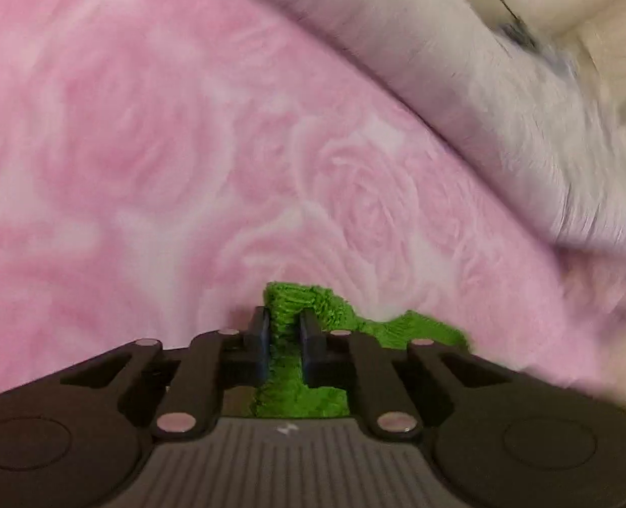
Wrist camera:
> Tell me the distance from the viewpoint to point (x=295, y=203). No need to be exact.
Point (x=295, y=203) has a depth from the camera of 23 centimeters.
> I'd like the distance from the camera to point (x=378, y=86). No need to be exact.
Point (x=378, y=86) lies at roughly 36 centimeters from the camera.
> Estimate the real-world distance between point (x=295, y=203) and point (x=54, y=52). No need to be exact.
Point (x=295, y=203) and point (x=54, y=52) are 17 centimeters apart.
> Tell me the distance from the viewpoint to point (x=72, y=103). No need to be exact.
Point (x=72, y=103) is at a depth of 15 centimeters.
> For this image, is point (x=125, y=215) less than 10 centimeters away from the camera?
No.
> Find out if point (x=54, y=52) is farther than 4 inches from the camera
Yes.
